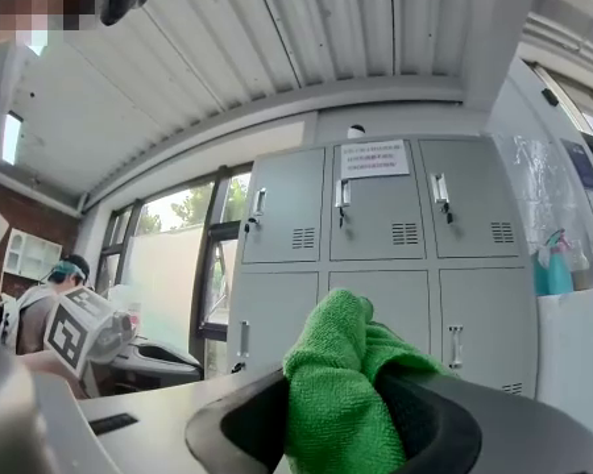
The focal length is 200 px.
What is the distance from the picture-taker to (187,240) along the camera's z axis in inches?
80.17

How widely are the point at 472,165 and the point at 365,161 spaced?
367 millimetres

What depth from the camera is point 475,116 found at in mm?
1045

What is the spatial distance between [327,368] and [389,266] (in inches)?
19.04

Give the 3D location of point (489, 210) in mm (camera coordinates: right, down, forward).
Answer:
(562, -104, 426)

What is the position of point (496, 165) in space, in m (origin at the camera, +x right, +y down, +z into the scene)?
(0.653, -0.277, 0.461)

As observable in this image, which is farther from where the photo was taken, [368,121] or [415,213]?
[368,121]

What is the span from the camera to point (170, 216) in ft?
7.713

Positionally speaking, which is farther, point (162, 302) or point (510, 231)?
point (162, 302)

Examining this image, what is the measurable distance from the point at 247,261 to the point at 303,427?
24.81 inches

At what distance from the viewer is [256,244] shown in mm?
675

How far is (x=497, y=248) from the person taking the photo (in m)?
0.382

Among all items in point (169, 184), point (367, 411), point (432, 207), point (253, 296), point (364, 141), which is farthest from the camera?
point (169, 184)

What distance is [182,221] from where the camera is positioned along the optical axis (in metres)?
2.207

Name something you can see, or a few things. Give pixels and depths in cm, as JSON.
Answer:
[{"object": "green cloth", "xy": [338, 414], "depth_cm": 5.5}]

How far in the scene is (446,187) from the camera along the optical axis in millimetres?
503

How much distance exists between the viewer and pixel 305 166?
72.2cm

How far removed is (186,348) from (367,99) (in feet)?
8.508
